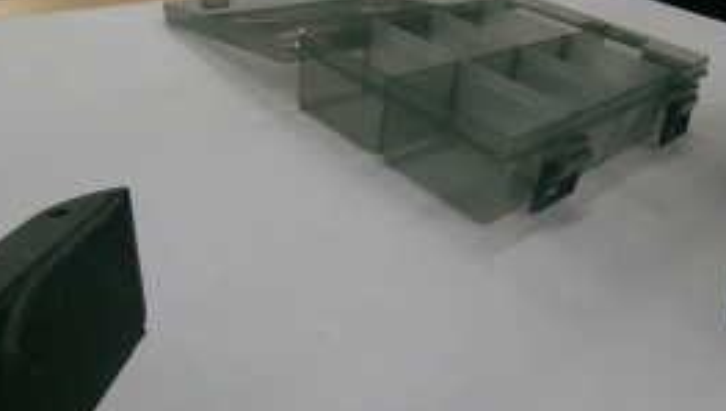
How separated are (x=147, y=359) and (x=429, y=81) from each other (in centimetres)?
16.8

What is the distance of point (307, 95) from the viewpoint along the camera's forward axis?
30.0cm

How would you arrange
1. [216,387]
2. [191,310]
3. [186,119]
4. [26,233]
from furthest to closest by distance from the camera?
[186,119], [191,310], [216,387], [26,233]

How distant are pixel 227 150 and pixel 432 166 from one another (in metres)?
0.09

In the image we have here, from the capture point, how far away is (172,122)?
284mm

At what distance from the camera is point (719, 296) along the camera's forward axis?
8.84 inches

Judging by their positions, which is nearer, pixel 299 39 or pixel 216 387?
pixel 216 387

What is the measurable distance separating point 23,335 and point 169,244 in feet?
0.48

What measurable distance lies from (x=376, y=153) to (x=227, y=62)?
12.8 cm

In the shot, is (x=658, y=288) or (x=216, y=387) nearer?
(x=216, y=387)

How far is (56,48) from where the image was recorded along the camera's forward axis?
1.107 feet

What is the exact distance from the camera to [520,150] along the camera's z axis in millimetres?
223

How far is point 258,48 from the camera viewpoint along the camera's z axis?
0.32 metres

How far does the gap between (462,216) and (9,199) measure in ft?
0.57

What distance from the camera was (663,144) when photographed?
32.7 centimetres

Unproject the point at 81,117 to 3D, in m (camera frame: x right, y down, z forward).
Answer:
(-0.130, -0.041, 0.278)

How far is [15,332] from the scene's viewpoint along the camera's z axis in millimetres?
66

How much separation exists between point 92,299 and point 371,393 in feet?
0.34

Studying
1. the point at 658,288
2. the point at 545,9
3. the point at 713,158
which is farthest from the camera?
the point at 545,9

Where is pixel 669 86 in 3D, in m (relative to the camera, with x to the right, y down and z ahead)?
(0.155, -0.060, 0.298)

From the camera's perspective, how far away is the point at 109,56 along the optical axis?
33.8 centimetres

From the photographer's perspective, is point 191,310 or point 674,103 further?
point 674,103

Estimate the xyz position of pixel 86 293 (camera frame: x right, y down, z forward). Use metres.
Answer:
(-0.037, 0.012, 0.080)
